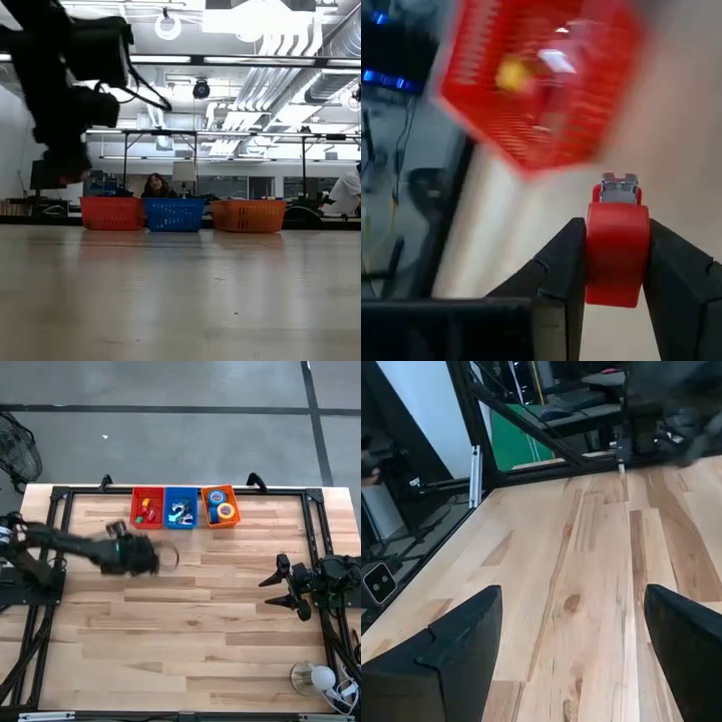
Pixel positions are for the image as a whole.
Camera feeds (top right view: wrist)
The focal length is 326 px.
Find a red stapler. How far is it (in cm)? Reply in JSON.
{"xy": [617, 246], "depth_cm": 8.7}
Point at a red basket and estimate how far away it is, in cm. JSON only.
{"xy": [546, 81], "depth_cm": 25.1}
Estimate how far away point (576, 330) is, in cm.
8.1
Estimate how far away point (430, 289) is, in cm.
36.1
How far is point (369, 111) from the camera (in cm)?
249.2
